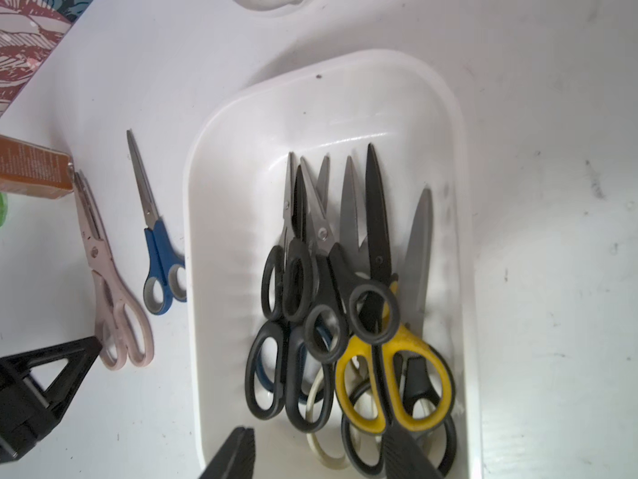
In gripper-forward terms, how far away is the blue-handled scissors located at (166, 262) from the tips?
A: 193 mm B: 125 mm C: 81 mm
Answer: A
With a tolerance of 30 mm, is the gripper pointed at the black handle located at (274, 332)?
A: No B: Yes
Answer: A
Is the blue-handled scissors located at (166, 262) left or right of the gripper, and by how much?
A: left: 140 mm B: right: 140 mm
Answer: A
In which direction and by how much should the end effector translate sideways to align with the pink scissors located at (114, 298)?
A: right: 208 mm B: left: 208 mm
Answer: B
